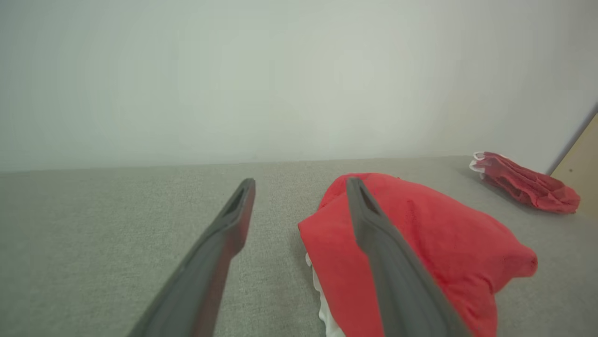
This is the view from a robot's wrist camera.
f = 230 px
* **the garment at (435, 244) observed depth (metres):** 0.173
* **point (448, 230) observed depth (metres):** 0.176
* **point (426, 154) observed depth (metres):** 0.706
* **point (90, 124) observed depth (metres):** 0.390
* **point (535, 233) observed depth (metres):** 0.305
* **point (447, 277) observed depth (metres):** 0.160
